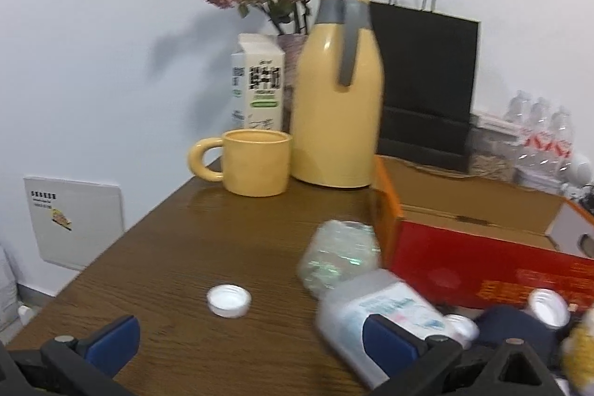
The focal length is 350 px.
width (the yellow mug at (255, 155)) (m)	0.14
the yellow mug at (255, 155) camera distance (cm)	45
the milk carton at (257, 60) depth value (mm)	547
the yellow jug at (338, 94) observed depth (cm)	46
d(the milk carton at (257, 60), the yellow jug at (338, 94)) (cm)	17
